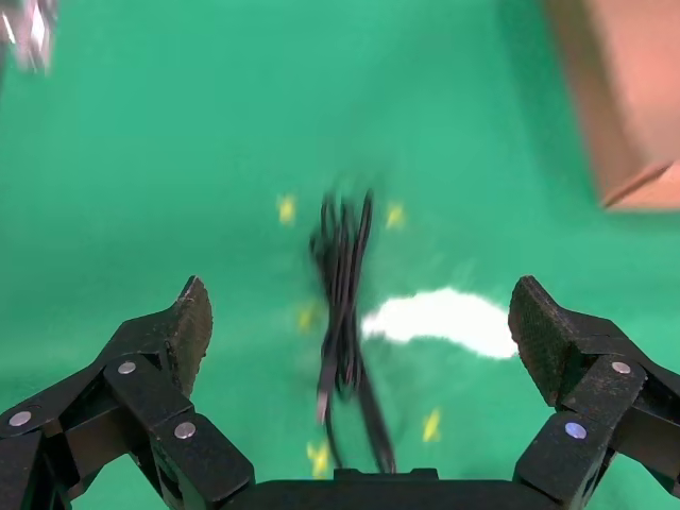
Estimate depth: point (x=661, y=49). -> 378 mm
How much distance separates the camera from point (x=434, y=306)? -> 274 mm
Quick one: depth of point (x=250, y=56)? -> 318 mm
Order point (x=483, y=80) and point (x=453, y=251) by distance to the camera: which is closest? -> Point (x=453, y=251)
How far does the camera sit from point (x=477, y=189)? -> 307 mm
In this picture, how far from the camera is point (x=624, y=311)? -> 292 mm
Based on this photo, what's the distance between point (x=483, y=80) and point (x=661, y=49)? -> 163 mm
